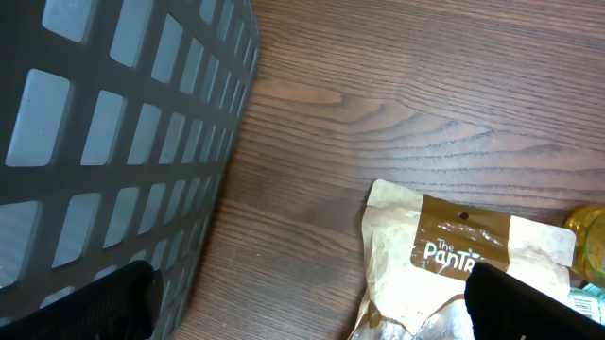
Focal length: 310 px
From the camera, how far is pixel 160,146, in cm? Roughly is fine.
~15 cm
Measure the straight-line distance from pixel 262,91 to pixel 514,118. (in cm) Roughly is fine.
~22 cm
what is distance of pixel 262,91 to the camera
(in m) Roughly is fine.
~0.29 m
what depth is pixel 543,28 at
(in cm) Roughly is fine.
~25 cm
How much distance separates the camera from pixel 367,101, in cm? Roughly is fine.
~27 cm
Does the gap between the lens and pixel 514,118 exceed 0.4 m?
no
